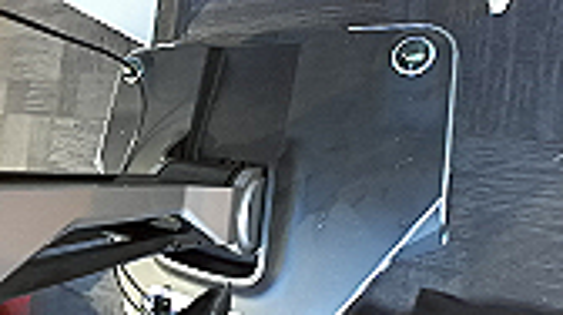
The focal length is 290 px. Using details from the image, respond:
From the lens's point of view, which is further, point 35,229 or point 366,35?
point 366,35

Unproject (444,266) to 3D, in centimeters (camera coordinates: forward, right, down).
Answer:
(60.5, 35.5, 22.1)

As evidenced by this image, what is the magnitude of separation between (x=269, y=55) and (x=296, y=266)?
0.383m

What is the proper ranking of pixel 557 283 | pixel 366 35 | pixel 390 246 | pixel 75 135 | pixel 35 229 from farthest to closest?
pixel 75 135 > pixel 557 283 > pixel 366 35 > pixel 390 246 > pixel 35 229

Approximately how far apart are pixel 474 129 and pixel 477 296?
339 mm

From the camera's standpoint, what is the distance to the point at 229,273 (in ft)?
1.465

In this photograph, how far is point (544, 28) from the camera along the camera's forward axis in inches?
22.83

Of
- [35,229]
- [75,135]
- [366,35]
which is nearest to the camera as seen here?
[35,229]

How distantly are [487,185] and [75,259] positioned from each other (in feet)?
2.258

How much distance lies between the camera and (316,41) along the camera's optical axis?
1.587 ft

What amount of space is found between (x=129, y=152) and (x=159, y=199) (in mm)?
375

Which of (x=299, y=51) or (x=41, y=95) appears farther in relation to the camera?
(x=41, y=95)

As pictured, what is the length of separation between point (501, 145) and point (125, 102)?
782 millimetres

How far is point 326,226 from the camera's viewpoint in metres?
0.419

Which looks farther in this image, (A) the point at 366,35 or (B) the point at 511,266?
(B) the point at 511,266

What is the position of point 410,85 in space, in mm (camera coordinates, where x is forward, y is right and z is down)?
(413, 194, -106)

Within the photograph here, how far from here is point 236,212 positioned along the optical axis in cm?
37.8

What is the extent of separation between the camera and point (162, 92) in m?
0.593

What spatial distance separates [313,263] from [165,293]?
276 mm

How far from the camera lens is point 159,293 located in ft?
1.688

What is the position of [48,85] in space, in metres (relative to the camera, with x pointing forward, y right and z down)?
(1.179, -0.913, -0.303)

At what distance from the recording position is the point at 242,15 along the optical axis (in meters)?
0.852

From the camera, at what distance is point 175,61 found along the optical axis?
595 millimetres
